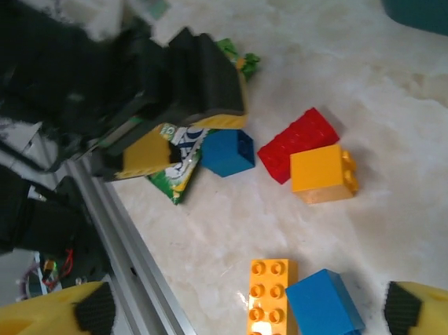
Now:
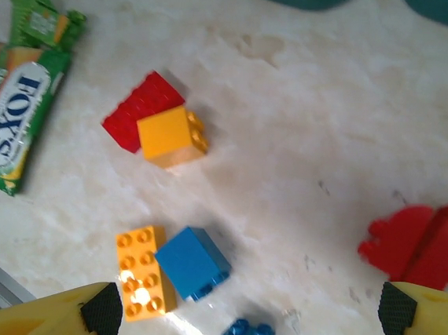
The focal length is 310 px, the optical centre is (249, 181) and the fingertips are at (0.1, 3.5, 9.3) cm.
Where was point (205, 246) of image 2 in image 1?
[340, 295]
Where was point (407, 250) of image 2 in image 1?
out of view
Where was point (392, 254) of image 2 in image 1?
out of view
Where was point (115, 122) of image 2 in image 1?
[270, 153]
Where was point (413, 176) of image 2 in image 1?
out of view
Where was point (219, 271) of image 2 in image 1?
[352, 329]
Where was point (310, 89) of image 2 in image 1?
out of view
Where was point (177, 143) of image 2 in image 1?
[326, 180]
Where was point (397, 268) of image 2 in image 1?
out of view
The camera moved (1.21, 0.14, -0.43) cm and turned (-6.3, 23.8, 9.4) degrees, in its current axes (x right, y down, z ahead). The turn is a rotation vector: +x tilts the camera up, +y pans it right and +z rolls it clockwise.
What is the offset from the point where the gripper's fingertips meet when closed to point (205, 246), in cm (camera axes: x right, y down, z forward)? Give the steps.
Same point in image 1: (340, 295)
Lens distortion: small
With the camera's turn undone = (340, 295) rotated by (6.3, -23.8, -9.4) degrees = (222, 249)
Shift in x = 222 − 205 = 17 px
Pixels from centre = 222 − 249 = -27 px
Depth = (focal length × move right − pixels from centre × move ahead) ÷ shift = (310 × 1.21 − (-27) × (-0.43)) ÷ 17 = (375.1 − 11.61) ÷ 17 = 363.49 ÷ 17 = 21.4 cm
Right of the camera = (x − centre x) × depth ÷ focal length = (205 − 249) × 21.4 ÷ 310 = -3.0 cm
Down from the camera = (y − centre y) × depth ÷ focal length = (246 − 181) × 21.4 ÷ 310 = 4.5 cm
Offset = (right, down, depth) − fingertips = (-3.0, 4.5, 21.4) − (0.1, 3.5, 9.3) = (-3.1, 1.0, 12.1) cm
If I closed now, would that point be between the fingertips? no
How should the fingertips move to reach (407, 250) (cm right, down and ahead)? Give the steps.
Same point in image 1: out of view, so can't triangulate
Estimated depth ≈ 18.1 cm
Right of the camera = (x − centre x) × depth ÷ focal length = (407 − 249) × 18.1 ÷ 310 = 9.2 cm
Down from the camera = (y − centre y) × depth ÷ focal length = (250 − 181) × 18.1 ÷ 310 = 4.0 cm
Offset = (right, down, depth) − fingertips = (9.2, 4.0, 18.1) − (0.1, 3.5, 9.3) = (9.1, 0.5, 8.8) cm
If I closed now, would that point be between the fingertips? no
